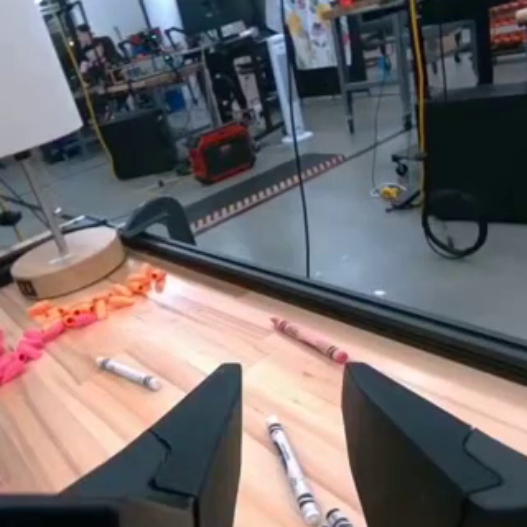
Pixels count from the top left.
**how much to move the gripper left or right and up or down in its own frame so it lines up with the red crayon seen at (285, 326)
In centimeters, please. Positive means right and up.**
(2.2, -12.7)

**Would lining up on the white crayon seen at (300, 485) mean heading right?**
yes

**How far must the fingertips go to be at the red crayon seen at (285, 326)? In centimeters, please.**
33.3

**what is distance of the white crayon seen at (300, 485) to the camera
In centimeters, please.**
28.9

